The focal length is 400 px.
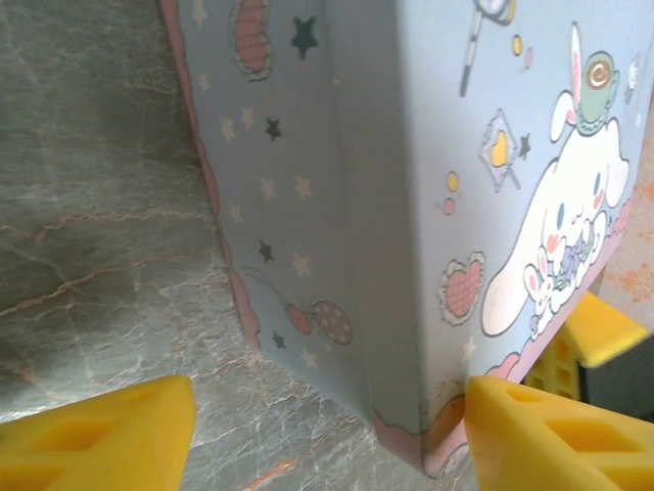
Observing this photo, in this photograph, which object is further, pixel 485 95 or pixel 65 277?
pixel 65 277

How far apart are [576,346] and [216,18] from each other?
187mm

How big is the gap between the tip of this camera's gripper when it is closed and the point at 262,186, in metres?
0.051

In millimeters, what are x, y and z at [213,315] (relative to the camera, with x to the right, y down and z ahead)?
(-35, 22, 128)

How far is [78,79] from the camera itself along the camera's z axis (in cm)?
9.1

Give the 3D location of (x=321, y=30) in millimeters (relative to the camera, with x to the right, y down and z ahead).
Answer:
(0, -35, 64)

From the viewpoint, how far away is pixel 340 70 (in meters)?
0.064

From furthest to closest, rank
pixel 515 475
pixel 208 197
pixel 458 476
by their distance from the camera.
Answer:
pixel 458 476 > pixel 208 197 > pixel 515 475

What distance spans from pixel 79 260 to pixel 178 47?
0.192 feet

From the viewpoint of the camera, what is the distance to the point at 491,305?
93mm

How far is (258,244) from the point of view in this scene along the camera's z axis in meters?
0.105

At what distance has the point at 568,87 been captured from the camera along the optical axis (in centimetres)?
10.0

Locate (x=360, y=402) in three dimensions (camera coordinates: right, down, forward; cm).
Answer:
(0.9, 3.7, 9.5)

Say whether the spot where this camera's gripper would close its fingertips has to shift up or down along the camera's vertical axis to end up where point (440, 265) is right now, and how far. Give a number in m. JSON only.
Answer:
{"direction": "up", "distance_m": 0.031}

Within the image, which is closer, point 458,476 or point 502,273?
point 502,273

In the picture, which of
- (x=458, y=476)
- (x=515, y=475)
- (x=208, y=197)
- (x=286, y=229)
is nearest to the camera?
(x=515, y=475)

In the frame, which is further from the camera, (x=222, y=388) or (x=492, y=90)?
(x=222, y=388)

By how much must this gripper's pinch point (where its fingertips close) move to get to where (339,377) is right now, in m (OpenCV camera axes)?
(0.003, -0.003, 0.005)

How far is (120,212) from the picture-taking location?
0.103 meters

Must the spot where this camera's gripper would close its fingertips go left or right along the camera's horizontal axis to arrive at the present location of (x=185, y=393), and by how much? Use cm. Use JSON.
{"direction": "left", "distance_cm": 3.2}

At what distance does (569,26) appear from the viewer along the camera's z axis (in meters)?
0.093

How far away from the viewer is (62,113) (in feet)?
0.297

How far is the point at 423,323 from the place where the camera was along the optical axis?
0.074m

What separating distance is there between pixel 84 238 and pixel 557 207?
0.126 meters

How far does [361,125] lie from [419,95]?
1.0cm

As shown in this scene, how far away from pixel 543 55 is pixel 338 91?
0.171 ft

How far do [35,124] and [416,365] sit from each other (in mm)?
96
